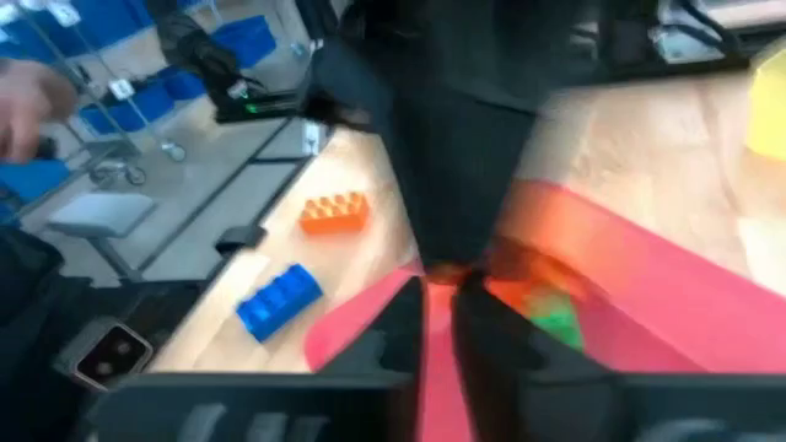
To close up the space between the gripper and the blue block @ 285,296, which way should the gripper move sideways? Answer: left
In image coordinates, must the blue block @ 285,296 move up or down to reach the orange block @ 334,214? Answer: up
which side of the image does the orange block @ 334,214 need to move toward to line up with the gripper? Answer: right
